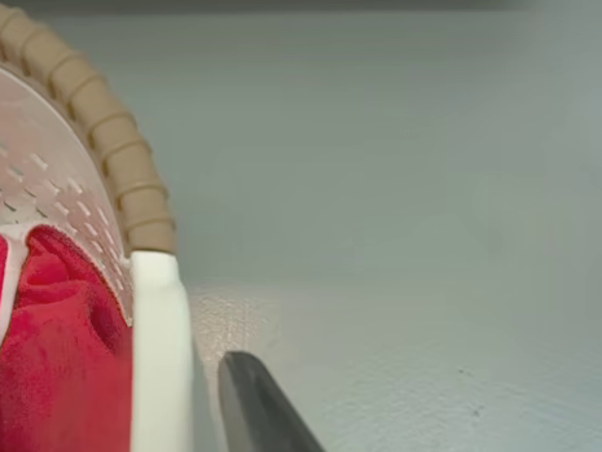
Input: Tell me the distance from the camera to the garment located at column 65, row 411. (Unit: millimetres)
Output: approx. 153 millimeters
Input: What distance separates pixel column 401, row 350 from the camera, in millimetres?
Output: approx. 258 millimeters
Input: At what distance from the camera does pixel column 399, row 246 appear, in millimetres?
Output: approx. 273 millimeters
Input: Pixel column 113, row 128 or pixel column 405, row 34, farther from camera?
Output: pixel column 405, row 34
